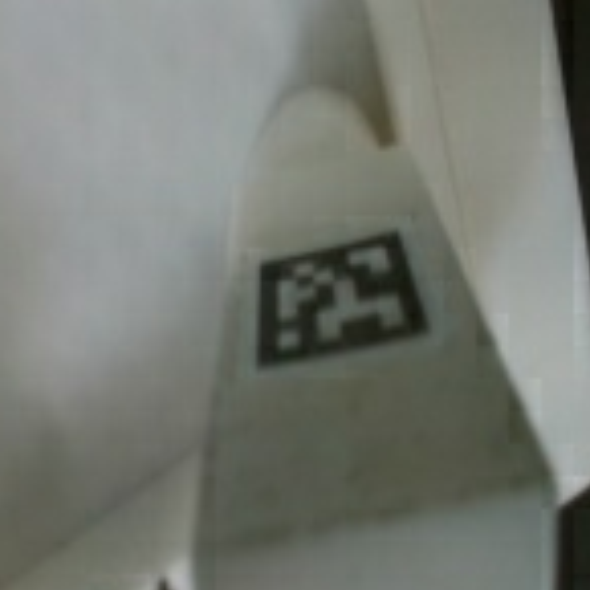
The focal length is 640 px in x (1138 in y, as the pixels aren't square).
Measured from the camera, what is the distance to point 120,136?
14.3cm

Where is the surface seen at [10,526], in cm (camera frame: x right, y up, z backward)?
(-7.2, -3.3, -16.2)

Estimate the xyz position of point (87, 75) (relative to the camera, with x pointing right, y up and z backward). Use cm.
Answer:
(-4.5, 2.7, -14.0)

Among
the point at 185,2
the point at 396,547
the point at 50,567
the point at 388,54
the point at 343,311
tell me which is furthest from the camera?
the point at 50,567

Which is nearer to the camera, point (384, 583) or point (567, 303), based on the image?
point (384, 583)

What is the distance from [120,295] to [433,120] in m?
0.076

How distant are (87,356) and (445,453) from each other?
0.365 feet

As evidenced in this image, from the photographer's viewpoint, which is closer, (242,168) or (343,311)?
(343,311)

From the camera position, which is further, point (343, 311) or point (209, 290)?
point (209, 290)

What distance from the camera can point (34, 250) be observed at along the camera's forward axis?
0.147 metres

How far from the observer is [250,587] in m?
0.061

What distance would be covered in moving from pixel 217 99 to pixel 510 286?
0.066 m

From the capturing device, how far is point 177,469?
0.159 meters

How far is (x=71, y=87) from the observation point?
140 millimetres

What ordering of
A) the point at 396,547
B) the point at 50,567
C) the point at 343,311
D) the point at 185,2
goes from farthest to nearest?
1. the point at 50,567
2. the point at 185,2
3. the point at 343,311
4. the point at 396,547

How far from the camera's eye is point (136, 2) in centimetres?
13.7

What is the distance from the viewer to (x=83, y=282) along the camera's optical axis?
0.491 ft

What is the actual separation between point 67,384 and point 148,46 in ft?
0.167

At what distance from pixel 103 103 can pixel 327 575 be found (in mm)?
100

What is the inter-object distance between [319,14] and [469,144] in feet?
0.124

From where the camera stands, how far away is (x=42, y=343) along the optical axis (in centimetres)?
15.2

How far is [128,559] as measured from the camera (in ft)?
0.499

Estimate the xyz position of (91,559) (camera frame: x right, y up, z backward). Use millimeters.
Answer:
(-50, -37, -157)
